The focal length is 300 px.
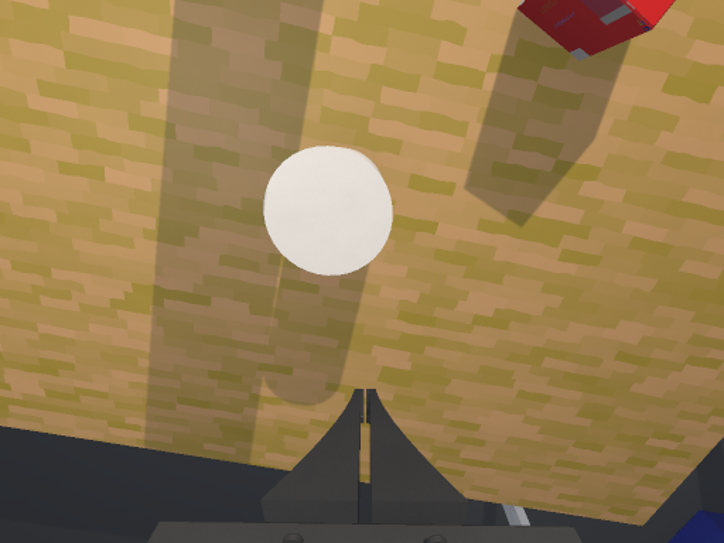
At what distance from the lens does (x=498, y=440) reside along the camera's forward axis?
0.303 meters

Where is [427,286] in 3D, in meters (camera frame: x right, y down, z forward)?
(0.053, 0.012, 0.241)

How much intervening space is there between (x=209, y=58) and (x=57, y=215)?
0.548 feet

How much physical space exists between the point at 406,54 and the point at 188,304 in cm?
24.6

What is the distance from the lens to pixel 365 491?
1.487m

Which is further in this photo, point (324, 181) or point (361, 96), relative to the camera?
point (361, 96)

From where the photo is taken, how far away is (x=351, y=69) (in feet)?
0.615

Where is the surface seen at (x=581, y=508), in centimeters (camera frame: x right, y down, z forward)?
(24.8, 26.7, 33.9)

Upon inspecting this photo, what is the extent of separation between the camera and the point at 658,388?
0.274 m

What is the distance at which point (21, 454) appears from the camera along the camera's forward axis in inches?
56.84

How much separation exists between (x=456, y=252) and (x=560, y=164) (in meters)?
0.090

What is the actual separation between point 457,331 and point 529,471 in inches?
7.76

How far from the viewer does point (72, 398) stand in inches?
11.59

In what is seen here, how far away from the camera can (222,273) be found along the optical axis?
24.1 cm

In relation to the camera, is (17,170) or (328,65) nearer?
(328,65)

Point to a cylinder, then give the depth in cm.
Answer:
(328,209), 14.7 cm

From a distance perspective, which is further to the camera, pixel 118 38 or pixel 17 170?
pixel 17 170

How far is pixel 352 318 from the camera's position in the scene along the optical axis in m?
0.254
